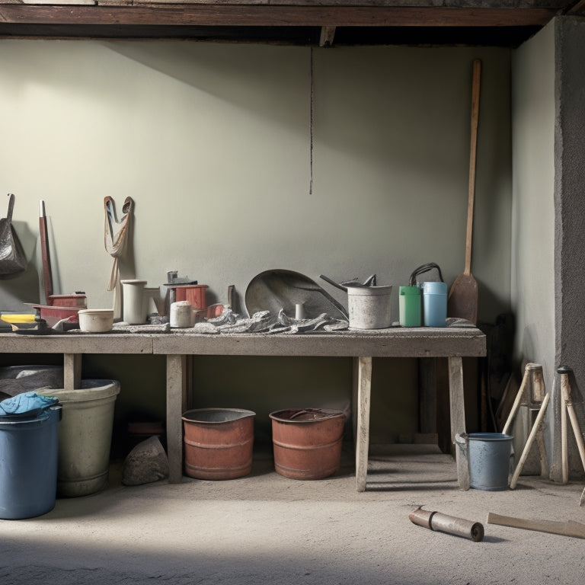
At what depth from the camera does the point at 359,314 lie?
4.50 metres

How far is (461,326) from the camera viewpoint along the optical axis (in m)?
4.62

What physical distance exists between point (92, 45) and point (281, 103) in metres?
1.50

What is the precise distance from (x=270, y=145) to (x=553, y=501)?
124 inches

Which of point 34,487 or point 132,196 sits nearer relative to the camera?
point 34,487

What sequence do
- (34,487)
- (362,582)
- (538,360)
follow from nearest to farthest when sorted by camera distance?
1. (362,582)
2. (34,487)
3. (538,360)

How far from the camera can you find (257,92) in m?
5.12

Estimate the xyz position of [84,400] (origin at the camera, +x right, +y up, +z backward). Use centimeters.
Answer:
(-130, -67, -419)

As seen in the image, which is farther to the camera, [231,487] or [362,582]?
[231,487]

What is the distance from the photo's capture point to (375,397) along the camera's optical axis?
527 centimetres

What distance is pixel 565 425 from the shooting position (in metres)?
4.32

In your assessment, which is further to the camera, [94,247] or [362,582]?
[94,247]

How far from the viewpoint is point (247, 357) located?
5.26 meters

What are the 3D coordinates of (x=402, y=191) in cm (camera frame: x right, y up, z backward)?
(84, 77, -516)

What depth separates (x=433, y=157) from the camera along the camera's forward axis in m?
5.15

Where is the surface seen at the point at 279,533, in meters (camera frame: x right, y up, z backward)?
(-0.07, -1.29, -3.59)

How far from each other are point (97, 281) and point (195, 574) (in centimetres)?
274

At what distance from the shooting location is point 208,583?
9.92 feet

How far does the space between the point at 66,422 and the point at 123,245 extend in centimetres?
150

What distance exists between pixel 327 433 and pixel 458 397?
35.1 inches

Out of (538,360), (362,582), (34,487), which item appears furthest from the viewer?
(538,360)

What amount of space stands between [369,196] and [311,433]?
6.13 ft

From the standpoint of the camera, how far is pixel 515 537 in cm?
349
